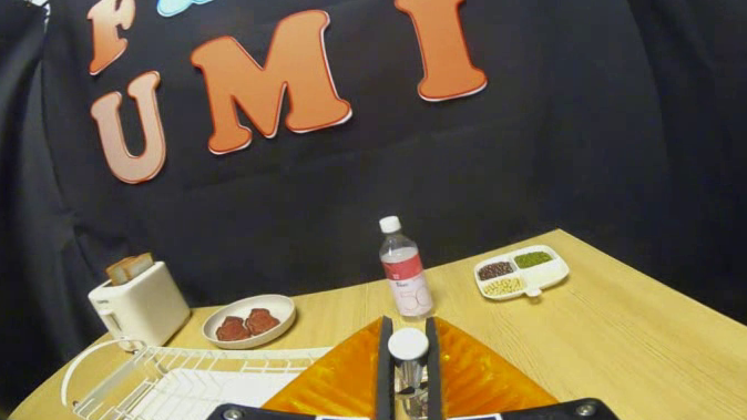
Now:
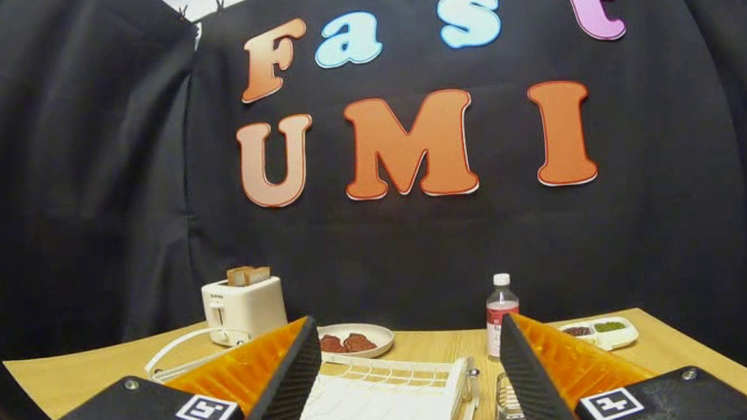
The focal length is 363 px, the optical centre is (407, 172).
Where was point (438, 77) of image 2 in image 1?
[291, 1]
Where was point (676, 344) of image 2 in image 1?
[615, 276]
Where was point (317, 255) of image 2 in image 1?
[198, 225]
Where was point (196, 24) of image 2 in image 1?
[44, 7]
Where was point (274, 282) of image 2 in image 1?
[158, 268]
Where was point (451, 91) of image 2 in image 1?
[306, 13]
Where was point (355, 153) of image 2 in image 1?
[209, 102]
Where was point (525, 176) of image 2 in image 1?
[404, 95]
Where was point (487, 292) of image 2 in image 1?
[379, 239]
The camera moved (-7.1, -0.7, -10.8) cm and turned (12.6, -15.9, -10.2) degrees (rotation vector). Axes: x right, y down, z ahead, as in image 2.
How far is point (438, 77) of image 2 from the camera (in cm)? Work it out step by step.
In image 1: (291, 1)
Lens distortion: too large to triangulate
Estimated depth ~ 98.8 cm
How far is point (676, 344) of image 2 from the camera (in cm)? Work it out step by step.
In image 1: (615, 276)
Lens distortion: too large to triangulate
Estimated depth ~ 43.2 cm
